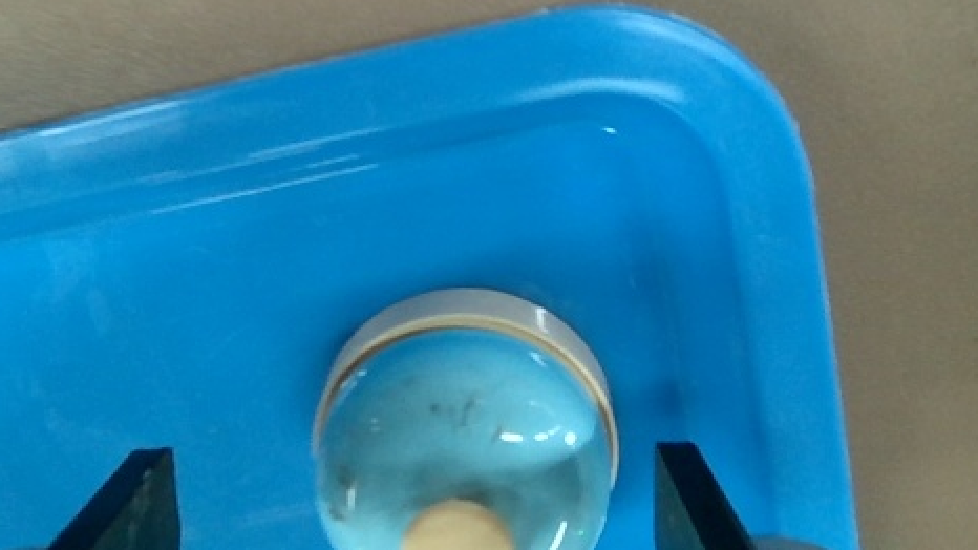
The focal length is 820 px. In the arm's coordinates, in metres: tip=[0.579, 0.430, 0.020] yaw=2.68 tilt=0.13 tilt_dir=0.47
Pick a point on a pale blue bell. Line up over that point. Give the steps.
Pale blue bell: at (464, 467)
Going straight down, the gripper lands at: (414, 460)
Gap right in the image ~ 0.011 m
Gap up in the image ~ 0.009 m
Image right, in the arm's axes = (cos(yaw), sin(yaw)) = (cos(2.68), sin(2.68)) = (-0.895, 0.445)
Image up, in the arm's axes = (-sin(yaw), cos(yaw)) = (-0.445, -0.895)
Move = gap right * image right + gap up * image up = 0.011 * (-0.895, 0.445) + 0.009 * (-0.445, -0.895) = (-0.014, -0.003) m
Target = tip + move = (0.579, 0.430) + (-0.014, -0.003) = (0.565, 0.427) m
Distance to move = sqrt((-0.014)**2 + (-0.003)**2) = 0.014 m
Lined up already (within 0.02 m)? 0.014 < 0.02, so yes
